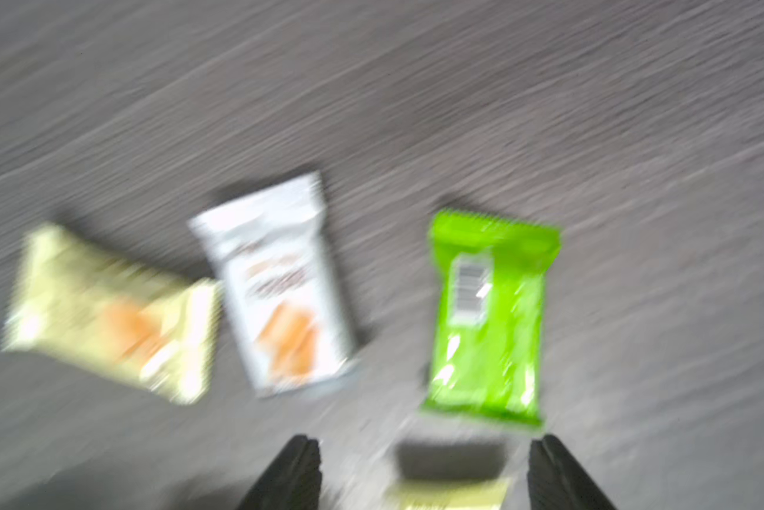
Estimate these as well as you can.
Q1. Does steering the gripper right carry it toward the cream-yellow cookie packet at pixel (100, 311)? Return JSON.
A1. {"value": false}

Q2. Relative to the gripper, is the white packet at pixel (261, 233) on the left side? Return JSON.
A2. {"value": true}

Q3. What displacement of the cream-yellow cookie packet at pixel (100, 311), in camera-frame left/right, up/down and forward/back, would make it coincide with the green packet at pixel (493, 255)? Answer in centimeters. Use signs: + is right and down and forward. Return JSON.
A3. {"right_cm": 17.8, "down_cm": -2.5, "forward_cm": -1.6}

